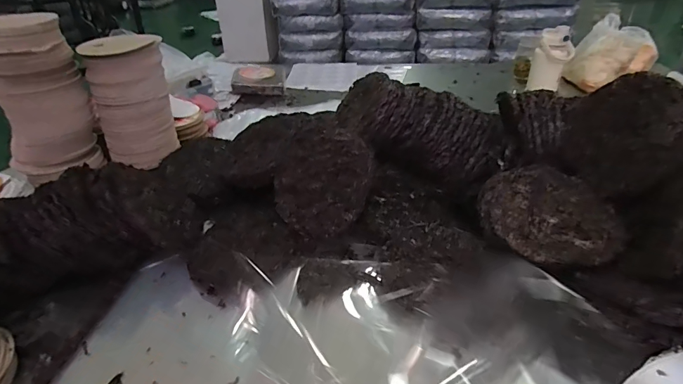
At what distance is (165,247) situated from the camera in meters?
0.707

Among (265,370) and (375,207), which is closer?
(265,370)

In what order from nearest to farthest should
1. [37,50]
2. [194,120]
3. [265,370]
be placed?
[265,370] → [37,50] → [194,120]

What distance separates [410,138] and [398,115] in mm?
55

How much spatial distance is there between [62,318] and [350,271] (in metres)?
0.468

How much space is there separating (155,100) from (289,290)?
0.546 meters

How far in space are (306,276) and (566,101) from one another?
0.603 meters

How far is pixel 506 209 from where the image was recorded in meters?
0.678

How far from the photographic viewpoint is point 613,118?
0.680 meters

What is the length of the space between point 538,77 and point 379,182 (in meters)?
0.917

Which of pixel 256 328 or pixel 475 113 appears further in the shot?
pixel 475 113

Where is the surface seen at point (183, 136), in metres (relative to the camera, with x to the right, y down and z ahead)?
(-0.431, -0.151, 1.063)

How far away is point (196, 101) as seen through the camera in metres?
1.220

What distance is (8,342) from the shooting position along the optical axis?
1.716 feet

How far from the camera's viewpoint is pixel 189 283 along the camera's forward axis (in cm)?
67.1

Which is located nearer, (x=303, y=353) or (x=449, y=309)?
(x=303, y=353)

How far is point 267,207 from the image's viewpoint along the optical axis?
34.16 inches

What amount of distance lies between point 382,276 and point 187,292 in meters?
0.324

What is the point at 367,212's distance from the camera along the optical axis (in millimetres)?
734

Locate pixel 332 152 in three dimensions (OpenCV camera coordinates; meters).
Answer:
(-0.017, -0.074, 0.737)

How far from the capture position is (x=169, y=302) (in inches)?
25.28

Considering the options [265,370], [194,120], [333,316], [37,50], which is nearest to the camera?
[265,370]

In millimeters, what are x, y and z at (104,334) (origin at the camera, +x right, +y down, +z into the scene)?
(-358, 215, 593)
